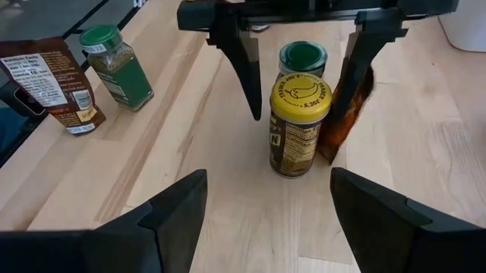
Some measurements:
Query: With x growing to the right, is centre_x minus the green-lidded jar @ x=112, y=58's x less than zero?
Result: no
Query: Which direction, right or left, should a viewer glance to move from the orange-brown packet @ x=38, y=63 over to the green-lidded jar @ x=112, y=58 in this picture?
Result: right
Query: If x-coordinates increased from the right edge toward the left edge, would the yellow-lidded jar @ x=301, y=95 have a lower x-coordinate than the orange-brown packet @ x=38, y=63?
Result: yes
